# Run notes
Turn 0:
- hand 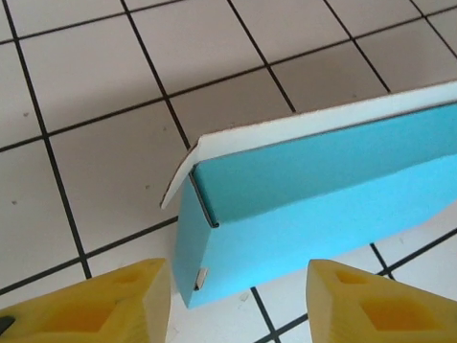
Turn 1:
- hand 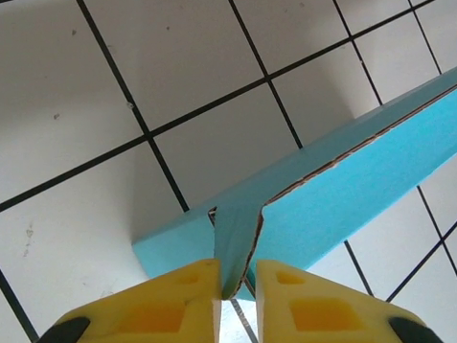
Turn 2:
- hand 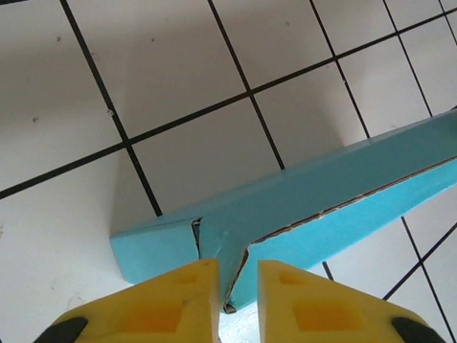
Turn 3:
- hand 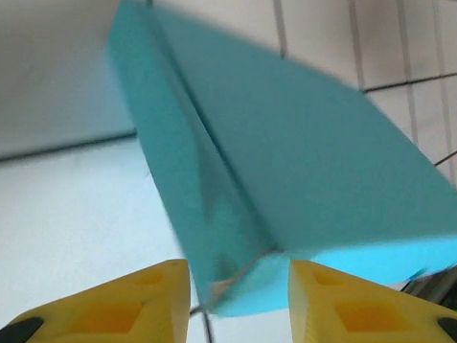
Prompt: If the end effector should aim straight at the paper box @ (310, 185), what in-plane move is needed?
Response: 25 mm to the right and 2 mm up

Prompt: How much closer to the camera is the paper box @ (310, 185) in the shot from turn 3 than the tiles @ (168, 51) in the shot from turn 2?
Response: 128 mm

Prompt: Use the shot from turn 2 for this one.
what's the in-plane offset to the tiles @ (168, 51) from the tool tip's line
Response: 46 mm to the left and 12 mm up

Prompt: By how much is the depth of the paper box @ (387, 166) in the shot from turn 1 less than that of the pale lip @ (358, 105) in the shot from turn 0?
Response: 23 mm

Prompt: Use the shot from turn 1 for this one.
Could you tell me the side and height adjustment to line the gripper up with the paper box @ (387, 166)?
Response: 54 mm to the right and 4 mm up

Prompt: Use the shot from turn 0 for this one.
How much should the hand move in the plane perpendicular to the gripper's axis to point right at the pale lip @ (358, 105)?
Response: 51 mm to the right and 15 mm up

